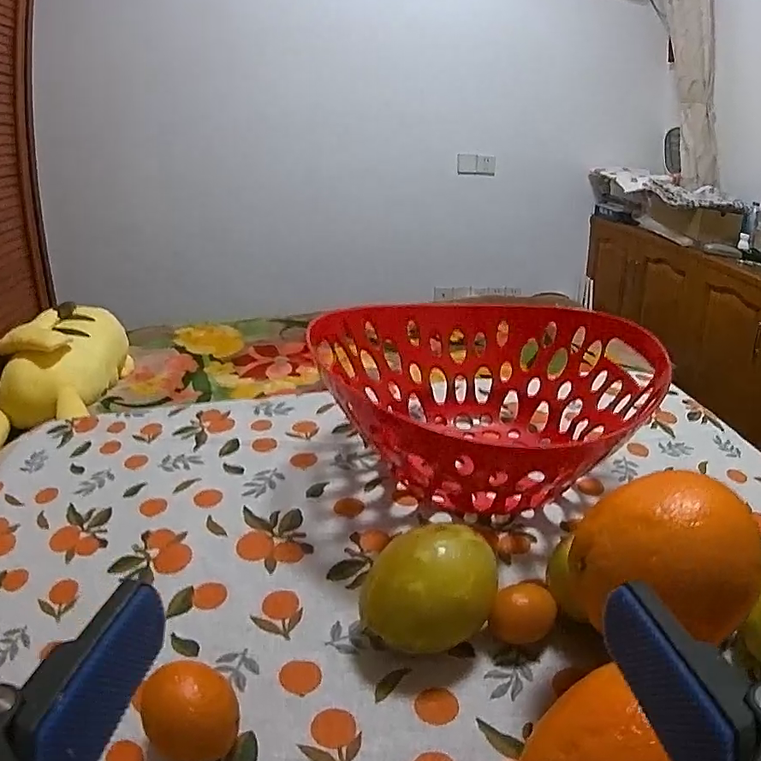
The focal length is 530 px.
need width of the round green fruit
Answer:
6.3 centimeters
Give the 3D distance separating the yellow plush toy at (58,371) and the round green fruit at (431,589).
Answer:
91.4 centimeters
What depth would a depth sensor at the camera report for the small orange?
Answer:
17.5 centimeters
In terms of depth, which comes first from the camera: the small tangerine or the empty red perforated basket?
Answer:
the small tangerine
